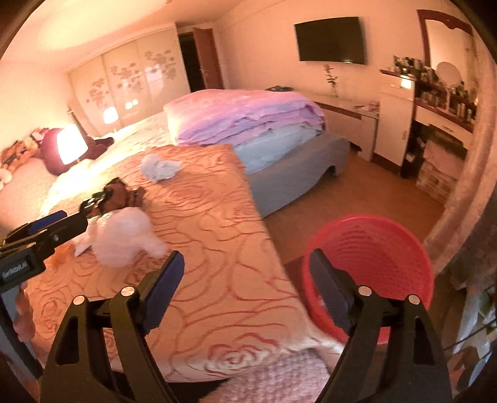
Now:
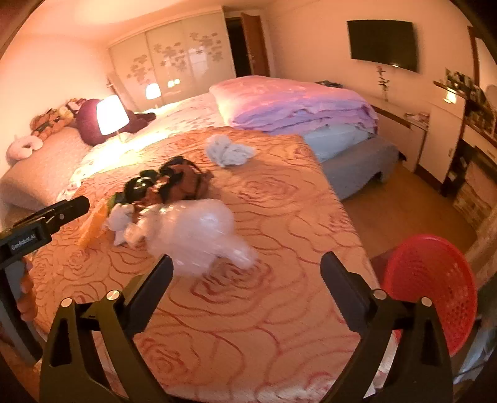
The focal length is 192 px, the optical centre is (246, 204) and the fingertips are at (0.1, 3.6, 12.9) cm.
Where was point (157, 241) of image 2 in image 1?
[96, 244]
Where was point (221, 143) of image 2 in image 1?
[152, 161]
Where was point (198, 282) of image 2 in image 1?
[130, 274]
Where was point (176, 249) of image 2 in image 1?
[107, 248]
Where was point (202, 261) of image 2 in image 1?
[125, 255]
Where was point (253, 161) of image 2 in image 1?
[180, 173]
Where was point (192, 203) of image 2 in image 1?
[116, 211]
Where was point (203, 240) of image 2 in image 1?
[125, 238]
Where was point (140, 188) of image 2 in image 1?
[88, 206]
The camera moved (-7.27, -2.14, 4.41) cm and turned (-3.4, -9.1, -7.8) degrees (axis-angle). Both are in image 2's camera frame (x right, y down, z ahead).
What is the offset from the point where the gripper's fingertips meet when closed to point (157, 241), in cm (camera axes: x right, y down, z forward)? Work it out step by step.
Match in image 1: (96, 244)
Lens distortion: large, but it mostly cancels out here
With the camera's turn undone = (96, 244) rotated by (3.4, 9.1, 7.8) degrees = (138, 212)
Shift in y = 212 - 241 = -29 px
Pixels from centre = 212 - 204 = 8 px
Depth = (focal length * move down - pixels from centre * move ahead) / shift = (192 * (-2.14) - 8 * 4.41) / (-29) = (-410.88 - 35.28) / (-29) = -446.16 / (-29) = 15.4 cm
Right of the camera ~ -7.8 cm
Down from the camera ~ 3.2 cm
From the fingertips = (right, down, depth) - fingertips = (-7.8, 3.2, 15.4) - (0.1, 3.6, 12.9) = (-7.9, -0.4, 2.5) cm
Would the fingertips close on that exact spot? no
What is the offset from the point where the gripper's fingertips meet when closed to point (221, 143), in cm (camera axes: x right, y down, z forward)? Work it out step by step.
Match in image 1: (152, 161)
Lens distortion: too large to triangulate
Depth by eye ~ 31.1 cm
Right of the camera ~ -4.2 cm
Down from the camera ~ -10.3 cm
From the fingertips = (right, down, depth) - fingertips = (-4.2, -10.3, 31.1) - (0.1, 3.6, 12.9) = (-4.3, -13.9, 18.2) cm
Would the fingertips close on that exact spot? no
